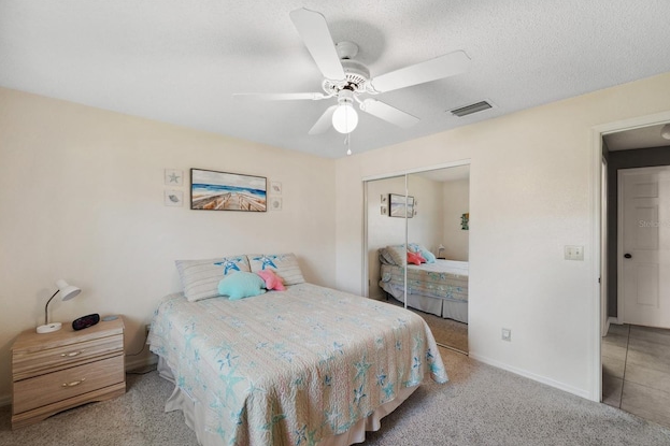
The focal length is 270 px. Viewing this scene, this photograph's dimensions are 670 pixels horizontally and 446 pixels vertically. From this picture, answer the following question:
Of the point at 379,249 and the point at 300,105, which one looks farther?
the point at 379,249

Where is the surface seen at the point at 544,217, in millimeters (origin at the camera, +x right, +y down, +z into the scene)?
(1798, -46, 2330)

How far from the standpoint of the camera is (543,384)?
2302 mm

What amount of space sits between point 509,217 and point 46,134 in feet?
13.2

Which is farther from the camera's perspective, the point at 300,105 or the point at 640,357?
the point at 640,357

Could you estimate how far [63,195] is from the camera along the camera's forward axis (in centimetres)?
222

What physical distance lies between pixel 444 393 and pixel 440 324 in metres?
1.22

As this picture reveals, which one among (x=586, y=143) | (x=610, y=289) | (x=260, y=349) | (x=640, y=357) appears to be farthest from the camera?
(x=610, y=289)

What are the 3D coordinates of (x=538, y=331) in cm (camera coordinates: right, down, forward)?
(176, 94, 236)

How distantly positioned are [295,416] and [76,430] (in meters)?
1.65

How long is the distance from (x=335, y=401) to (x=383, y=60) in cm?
200

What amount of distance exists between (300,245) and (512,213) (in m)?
2.52

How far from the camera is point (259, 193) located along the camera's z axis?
3371 millimetres

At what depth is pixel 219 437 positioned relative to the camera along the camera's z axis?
1.25 metres

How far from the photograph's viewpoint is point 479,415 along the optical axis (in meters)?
1.92

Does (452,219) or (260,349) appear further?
(452,219)

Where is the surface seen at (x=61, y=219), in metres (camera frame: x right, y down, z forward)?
(-2.25, -0.03, 2.21)

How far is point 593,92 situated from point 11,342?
15.8 ft

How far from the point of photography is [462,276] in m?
2.95

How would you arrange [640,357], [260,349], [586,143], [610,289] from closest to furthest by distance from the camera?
[260,349] → [586,143] → [640,357] → [610,289]

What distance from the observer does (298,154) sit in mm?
3786

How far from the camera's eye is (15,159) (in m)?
2.04

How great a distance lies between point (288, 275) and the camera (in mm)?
3122
